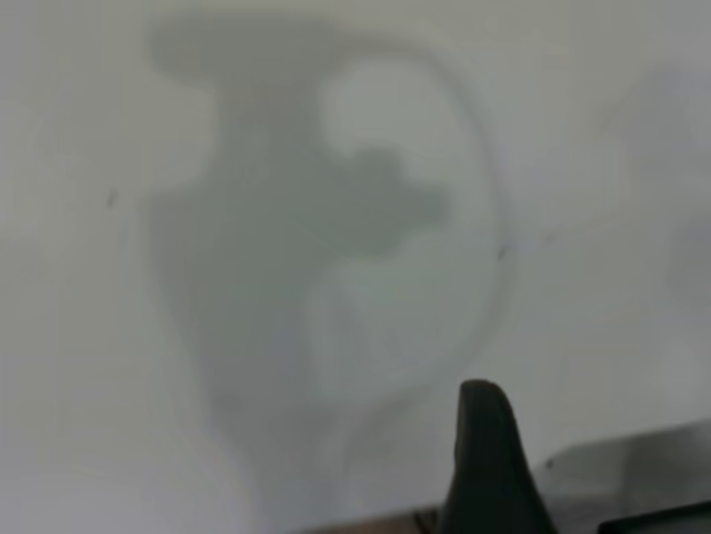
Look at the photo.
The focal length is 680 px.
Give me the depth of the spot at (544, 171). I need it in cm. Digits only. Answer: 38
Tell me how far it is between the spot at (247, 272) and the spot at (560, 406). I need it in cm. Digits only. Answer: 21
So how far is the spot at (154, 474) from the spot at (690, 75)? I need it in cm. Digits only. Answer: 38
